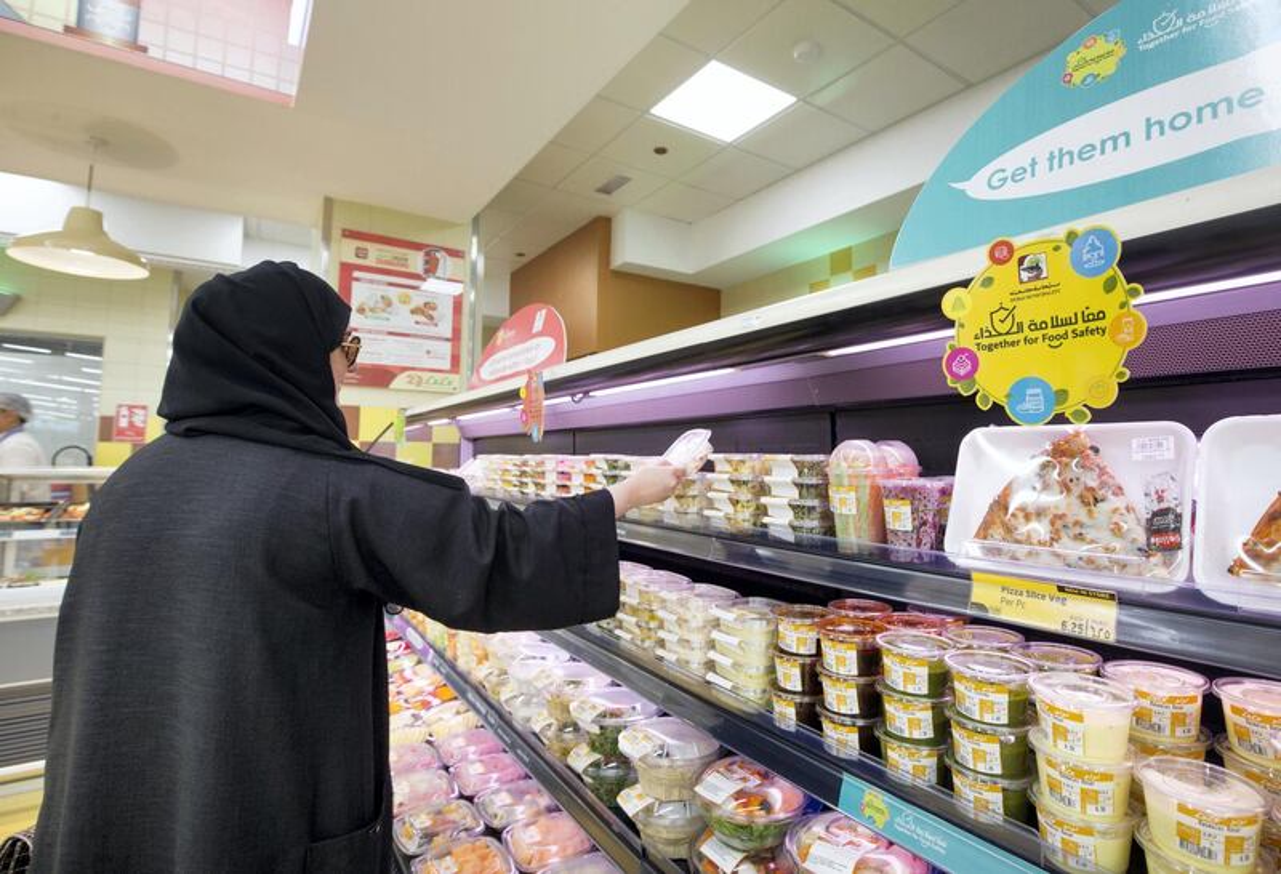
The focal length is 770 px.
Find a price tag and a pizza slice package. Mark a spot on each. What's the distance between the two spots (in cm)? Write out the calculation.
Price tag: at (1048, 605), depth ≈ 62.0 cm
Pizza slice package: at (1078, 500), depth ≈ 77.2 cm
Gap in the image plane ≈ 13.3 cm
Depth gap = 77.2 − 62.0 = 15.2 cm
Distance = √(gap in the image plane² + depth gap²) = √(13.3² + 15.2²) = 20.2 cm
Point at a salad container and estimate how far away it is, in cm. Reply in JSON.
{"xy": [748, 804], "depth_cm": 102.2}
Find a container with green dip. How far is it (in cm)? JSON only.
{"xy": [990, 685], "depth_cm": 73.5}
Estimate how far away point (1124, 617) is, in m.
0.58
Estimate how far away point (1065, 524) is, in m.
0.77
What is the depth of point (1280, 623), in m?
0.52
